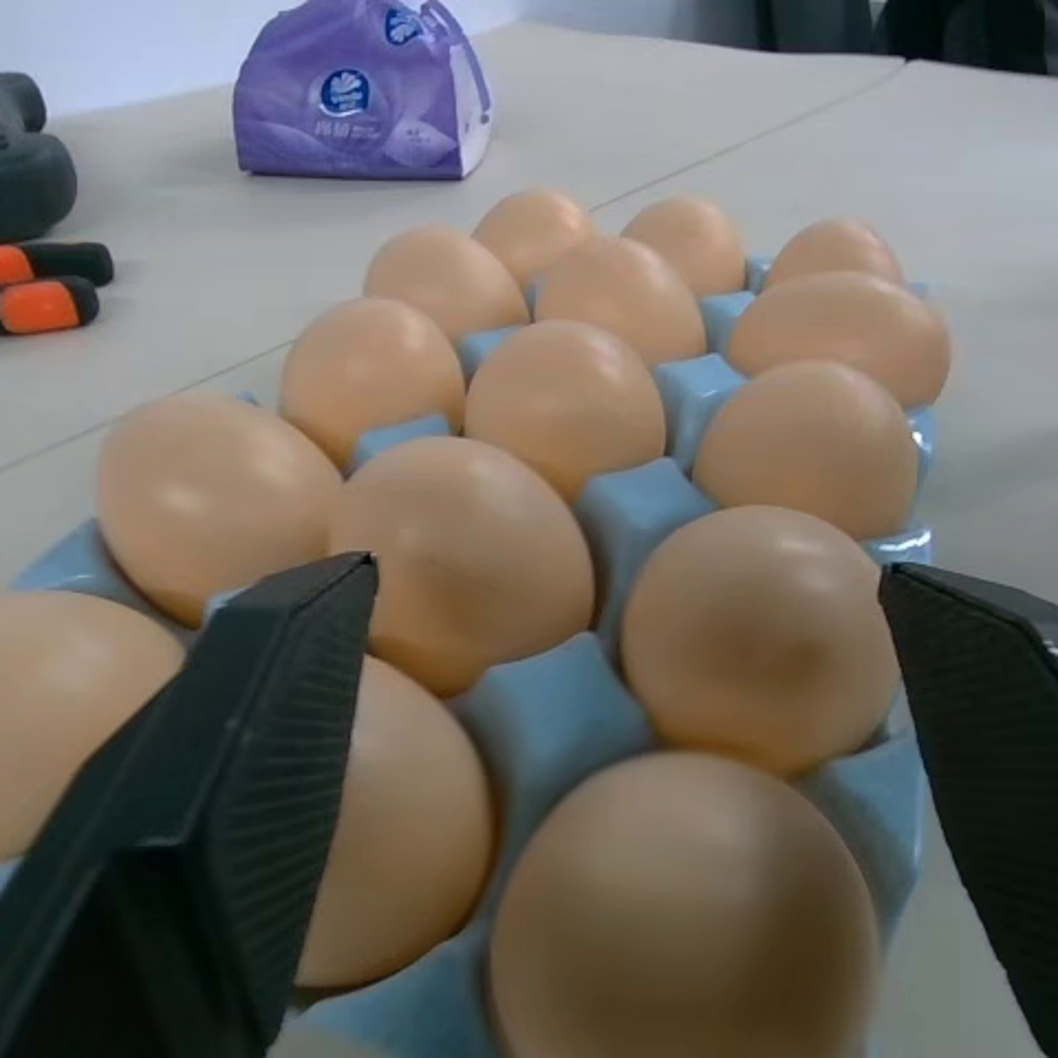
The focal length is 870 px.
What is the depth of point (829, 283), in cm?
20.2
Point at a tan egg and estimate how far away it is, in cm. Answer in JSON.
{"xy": [686, 915], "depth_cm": 8.8}
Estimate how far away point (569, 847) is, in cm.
9.8
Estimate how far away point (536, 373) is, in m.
0.171
